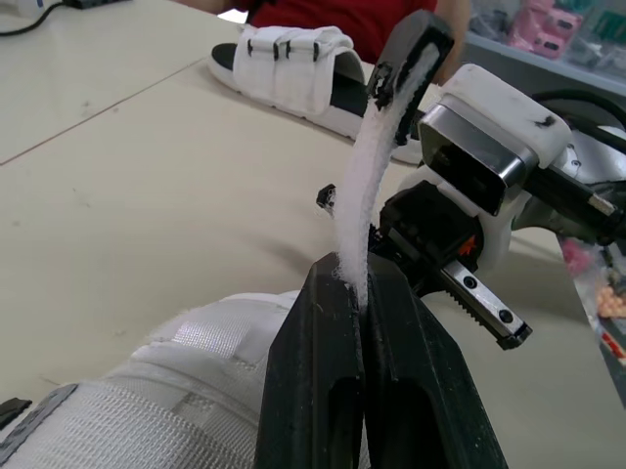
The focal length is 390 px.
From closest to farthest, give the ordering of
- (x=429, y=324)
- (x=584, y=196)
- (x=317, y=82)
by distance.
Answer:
(x=429, y=324) → (x=584, y=196) → (x=317, y=82)

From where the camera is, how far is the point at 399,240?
0.175 meters

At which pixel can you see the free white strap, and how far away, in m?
(378, 165), 0.071 m

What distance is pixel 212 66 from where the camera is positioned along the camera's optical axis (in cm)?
39.0

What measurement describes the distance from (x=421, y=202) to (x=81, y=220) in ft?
0.604

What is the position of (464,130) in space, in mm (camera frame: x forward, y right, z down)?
(136, 53, -37)

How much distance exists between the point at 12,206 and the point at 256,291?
14.5 cm

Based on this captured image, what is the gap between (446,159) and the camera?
15.1 centimetres

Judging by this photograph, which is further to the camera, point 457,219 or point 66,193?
point 66,193

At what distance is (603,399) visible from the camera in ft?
0.679

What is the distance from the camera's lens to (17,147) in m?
0.251

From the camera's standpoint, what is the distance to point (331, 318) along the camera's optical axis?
66 mm

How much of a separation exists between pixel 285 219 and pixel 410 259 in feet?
0.344

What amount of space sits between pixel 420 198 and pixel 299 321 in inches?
4.89

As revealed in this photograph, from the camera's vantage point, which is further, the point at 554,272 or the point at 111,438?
the point at 554,272

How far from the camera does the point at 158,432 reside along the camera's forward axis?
0.082m

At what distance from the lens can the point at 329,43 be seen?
1.129ft

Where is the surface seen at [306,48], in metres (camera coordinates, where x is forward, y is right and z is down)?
(0.345, -0.008, -0.167)
